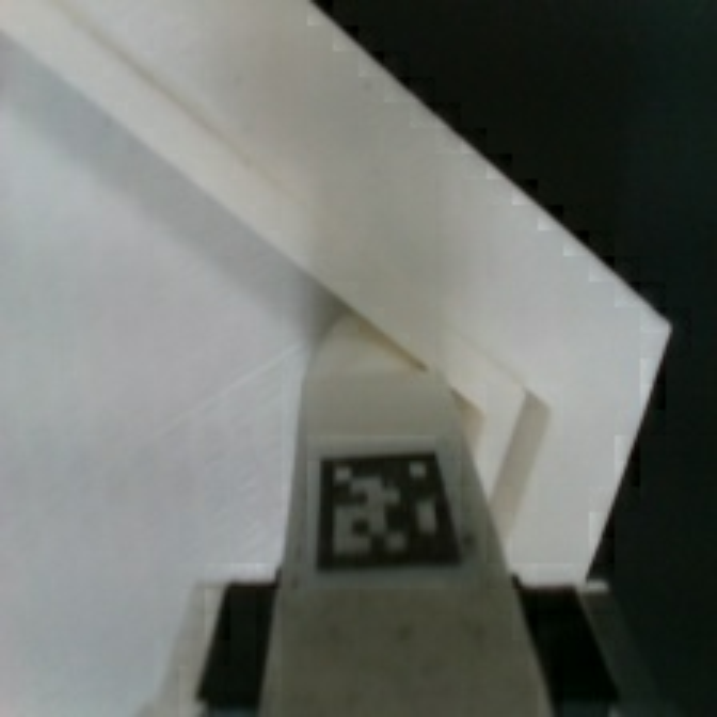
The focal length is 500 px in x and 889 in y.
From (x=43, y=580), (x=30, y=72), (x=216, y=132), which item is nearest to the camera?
(x=216, y=132)

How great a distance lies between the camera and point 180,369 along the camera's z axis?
0.132 metres

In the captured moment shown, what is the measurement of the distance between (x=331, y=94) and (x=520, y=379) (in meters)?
0.051

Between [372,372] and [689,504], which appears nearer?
[372,372]

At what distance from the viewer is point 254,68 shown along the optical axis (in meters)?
0.094

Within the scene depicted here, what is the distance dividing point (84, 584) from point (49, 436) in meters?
0.026

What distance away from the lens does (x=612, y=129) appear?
0.128 metres

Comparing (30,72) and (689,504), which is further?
(689,504)

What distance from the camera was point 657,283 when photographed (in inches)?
5.31

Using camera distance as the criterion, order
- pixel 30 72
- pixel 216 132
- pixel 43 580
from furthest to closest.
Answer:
pixel 43 580 > pixel 30 72 > pixel 216 132

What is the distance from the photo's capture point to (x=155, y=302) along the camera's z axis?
0.129 metres

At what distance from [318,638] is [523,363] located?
0.206 feet

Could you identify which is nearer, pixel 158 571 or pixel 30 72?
pixel 30 72

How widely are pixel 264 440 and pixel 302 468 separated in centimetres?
5.6

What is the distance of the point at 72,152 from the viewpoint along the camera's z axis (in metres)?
0.121

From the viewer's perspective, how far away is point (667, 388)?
0.140m

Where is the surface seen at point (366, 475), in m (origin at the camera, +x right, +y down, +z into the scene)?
(0.000, 0.011, 0.081)

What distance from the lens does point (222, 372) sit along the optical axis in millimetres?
133

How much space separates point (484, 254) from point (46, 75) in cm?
10.3

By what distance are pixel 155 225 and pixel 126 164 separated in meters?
0.010

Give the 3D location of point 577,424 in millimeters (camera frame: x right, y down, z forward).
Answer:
(46, 9, 110)

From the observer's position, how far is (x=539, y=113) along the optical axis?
0.413 ft

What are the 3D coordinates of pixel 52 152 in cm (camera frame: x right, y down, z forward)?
(-7.4, -2.7, 12.1)
